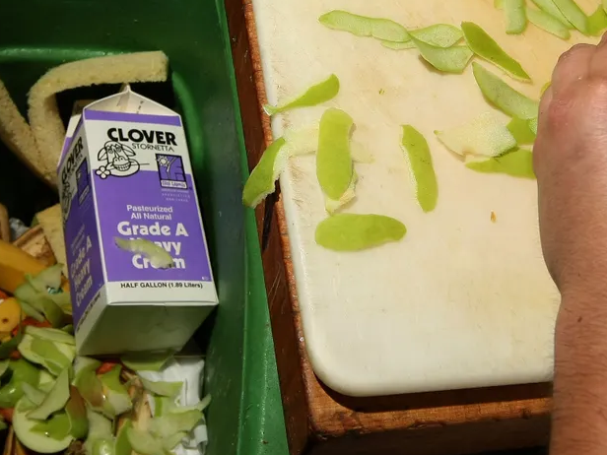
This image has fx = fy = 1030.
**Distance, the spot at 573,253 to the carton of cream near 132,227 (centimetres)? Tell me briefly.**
About 39.2 cm apart.

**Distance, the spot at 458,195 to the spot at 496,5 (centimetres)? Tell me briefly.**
About 15.5 cm apart.

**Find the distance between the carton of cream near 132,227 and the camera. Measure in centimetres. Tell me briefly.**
About 79.6 cm.

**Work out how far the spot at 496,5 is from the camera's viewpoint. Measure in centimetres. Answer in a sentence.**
I'd say 69.9 cm.

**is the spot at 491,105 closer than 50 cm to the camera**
nope

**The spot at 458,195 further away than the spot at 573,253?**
yep

